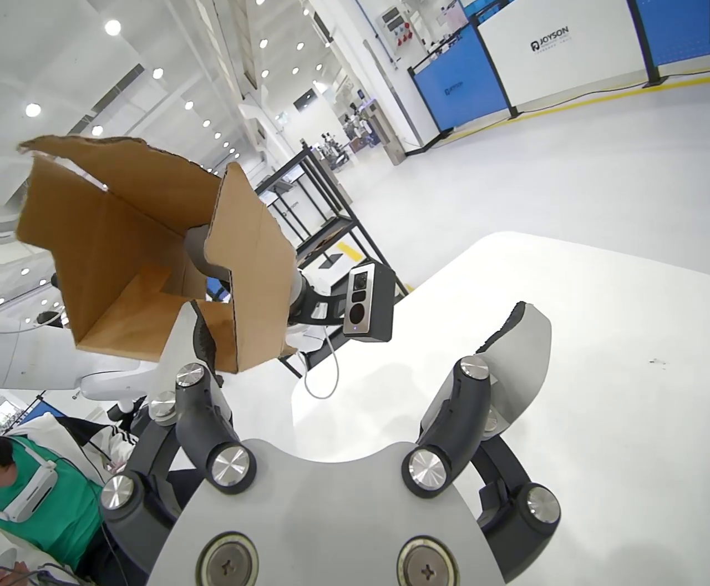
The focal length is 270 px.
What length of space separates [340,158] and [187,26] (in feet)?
9.579

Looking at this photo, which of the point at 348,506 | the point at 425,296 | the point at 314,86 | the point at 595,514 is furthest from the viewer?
the point at 314,86

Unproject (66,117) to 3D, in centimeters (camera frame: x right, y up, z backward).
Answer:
(-350.2, 223.9, -316.9)

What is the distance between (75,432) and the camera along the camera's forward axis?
2.530 feet

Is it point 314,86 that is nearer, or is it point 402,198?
point 402,198

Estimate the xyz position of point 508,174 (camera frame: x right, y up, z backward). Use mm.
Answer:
(1376, 932, -2055)

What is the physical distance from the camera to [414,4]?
367.2cm

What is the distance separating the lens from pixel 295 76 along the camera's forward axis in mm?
4765

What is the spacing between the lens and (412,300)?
572mm

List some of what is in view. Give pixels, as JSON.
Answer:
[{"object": "carton", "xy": [250, 260]}]

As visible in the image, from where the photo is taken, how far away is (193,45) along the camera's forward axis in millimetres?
3497

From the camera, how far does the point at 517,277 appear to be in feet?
1.443

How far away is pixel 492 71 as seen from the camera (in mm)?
2731

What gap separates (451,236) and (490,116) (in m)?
2.654

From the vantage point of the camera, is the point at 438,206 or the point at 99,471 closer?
the point at 99,471

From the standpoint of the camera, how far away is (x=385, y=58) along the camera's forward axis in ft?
10.788

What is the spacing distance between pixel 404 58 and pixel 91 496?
4.764 meters

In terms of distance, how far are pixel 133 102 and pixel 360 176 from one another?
11.971 ft
